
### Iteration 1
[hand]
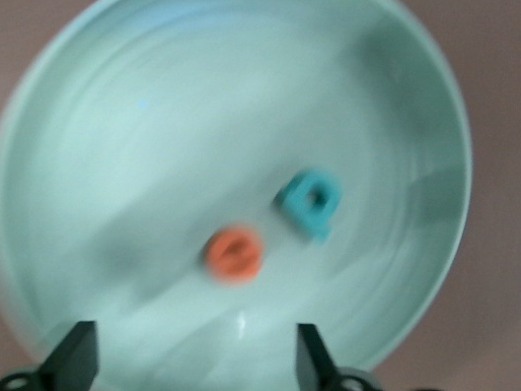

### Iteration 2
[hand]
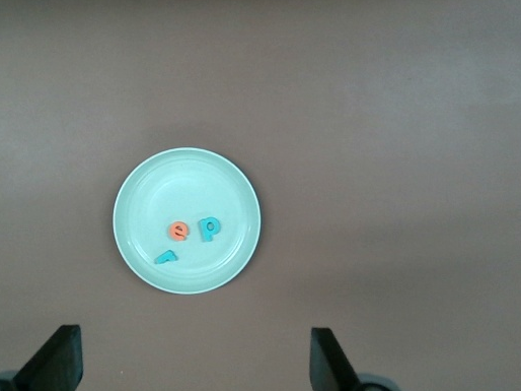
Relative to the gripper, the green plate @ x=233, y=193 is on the right.
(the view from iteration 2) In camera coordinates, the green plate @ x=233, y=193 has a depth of 54.6cm.
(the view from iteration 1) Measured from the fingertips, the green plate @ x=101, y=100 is 10.3cm away.
